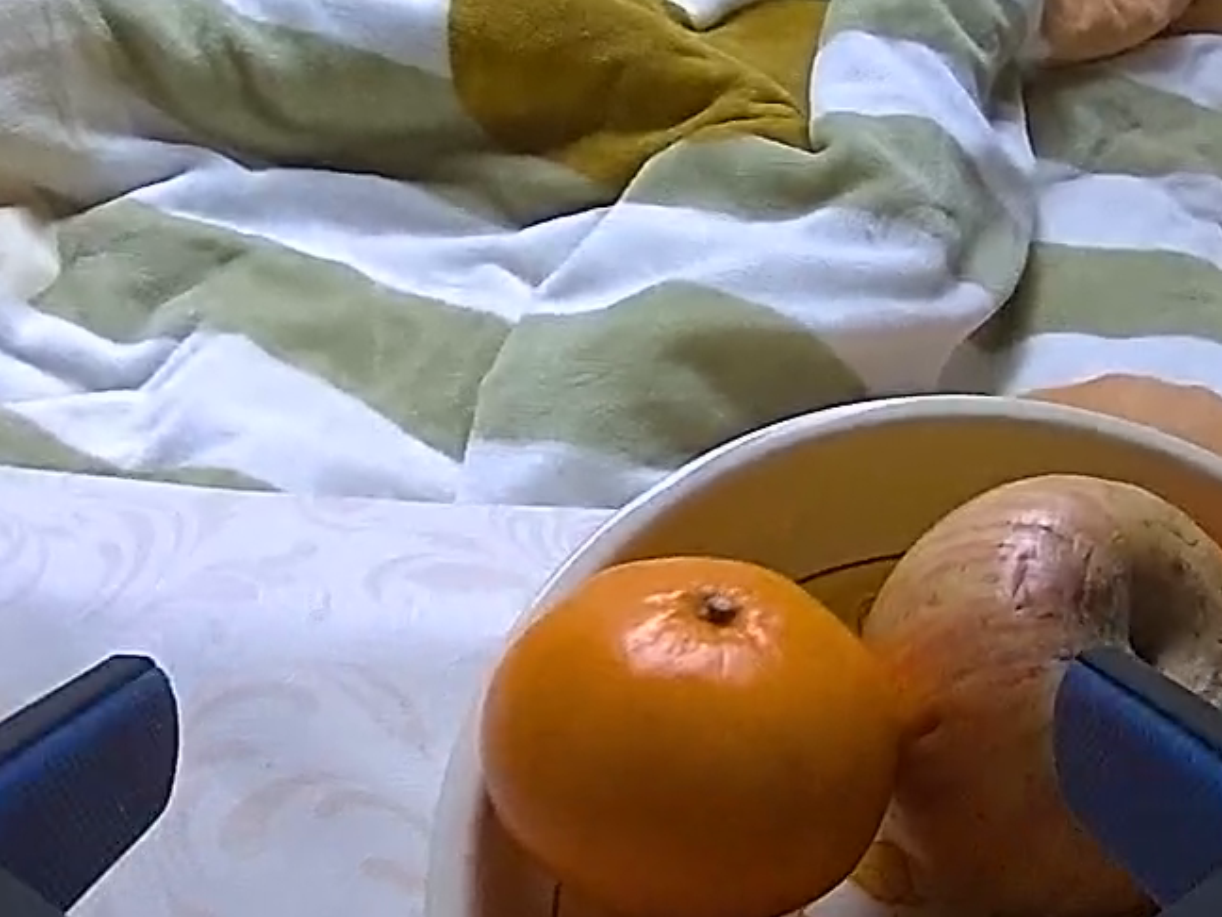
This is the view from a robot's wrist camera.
How broad is the round orange at (683, 738)? Use a full sentence.
A gripper closing on the round orange at (683, 738) needs an opening of about 5.4 centimeters.

The white round bowl at (819, 499) or the round orange at (683, 738): which one is farther away from the camera? Use a full sentence.
Of the white round bowl at (819, 499) and the round orange at (683, 738), the more remote from the camera is the white round bowl.

